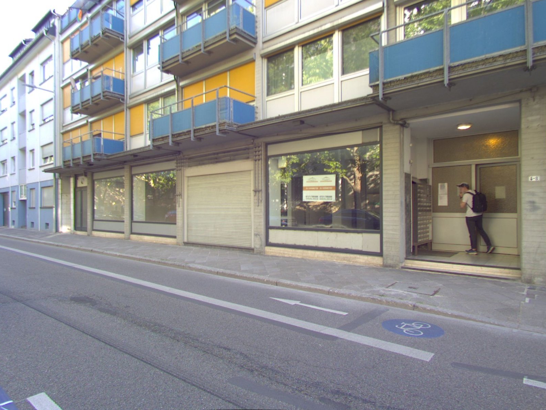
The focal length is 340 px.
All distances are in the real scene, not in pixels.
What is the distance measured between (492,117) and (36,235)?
2275 cm

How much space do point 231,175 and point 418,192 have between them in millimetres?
5724

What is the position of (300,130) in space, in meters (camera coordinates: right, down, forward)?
(0.76, -2.01, 9.58)

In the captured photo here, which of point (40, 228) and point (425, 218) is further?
point (40, 228)

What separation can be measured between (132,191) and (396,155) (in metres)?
11.9

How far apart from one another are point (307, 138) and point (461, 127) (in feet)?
12.6

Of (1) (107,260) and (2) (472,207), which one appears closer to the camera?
(2) (472,207)

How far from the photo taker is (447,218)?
31.8 feet

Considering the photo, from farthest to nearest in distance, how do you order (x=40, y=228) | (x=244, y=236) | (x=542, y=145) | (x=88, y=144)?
1. (x=40, y=228)
2. (x=88, y=144)
3. (x=244, y=236)
4. (x=542, y=145)

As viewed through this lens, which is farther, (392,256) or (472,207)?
(472,207)

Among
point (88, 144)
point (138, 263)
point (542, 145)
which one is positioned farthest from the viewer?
point (88, 144)

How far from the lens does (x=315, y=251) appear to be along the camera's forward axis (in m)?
9.40

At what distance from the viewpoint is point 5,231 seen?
2398cm

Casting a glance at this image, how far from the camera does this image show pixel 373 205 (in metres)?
17.3

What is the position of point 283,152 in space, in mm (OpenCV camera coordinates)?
(287, -1488, 10049)

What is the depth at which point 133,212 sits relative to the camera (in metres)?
15.4

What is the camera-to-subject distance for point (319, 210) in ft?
67.6

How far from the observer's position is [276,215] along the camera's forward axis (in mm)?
10798

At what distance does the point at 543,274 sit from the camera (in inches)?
255

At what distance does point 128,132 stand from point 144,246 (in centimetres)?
553

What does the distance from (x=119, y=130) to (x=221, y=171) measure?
7.46 m

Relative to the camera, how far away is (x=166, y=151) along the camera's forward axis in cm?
1272

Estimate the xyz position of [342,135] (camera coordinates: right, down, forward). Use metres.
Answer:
(1.78, -1.75, 8.94)
